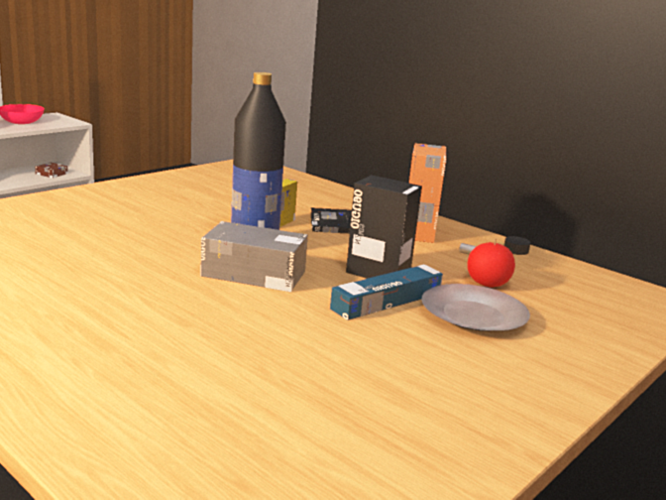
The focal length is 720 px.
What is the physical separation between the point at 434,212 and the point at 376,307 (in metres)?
0.359

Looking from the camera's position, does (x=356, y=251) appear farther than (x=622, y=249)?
No

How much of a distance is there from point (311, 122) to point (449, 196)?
495 millimetres

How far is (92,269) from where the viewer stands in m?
1.162

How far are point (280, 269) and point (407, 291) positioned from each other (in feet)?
0.661

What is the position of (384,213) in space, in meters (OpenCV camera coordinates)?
(0.082, -0.058, 1.172)

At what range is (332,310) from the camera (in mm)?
1093

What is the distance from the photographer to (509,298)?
115.6 cm

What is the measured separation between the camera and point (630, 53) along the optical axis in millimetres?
1471

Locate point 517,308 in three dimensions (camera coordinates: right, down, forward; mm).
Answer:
(286, 90, 1129)

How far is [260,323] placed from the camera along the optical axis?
1035 mm

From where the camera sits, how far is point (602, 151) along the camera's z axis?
155.2cm

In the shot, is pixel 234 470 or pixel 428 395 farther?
pixel 428 395

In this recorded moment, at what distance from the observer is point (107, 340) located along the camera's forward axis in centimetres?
95.2

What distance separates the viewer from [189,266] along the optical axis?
3.962 feet

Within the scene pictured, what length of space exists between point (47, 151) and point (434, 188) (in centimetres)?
165.2

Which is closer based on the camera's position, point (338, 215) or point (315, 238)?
point (315, 238)

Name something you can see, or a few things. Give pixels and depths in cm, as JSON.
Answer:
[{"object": "plate", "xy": [476, 307], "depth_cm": 114.4}, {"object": "box", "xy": [383, 226], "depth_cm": 118.0}, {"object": "bottle", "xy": [259, 158], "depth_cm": 120.9}]
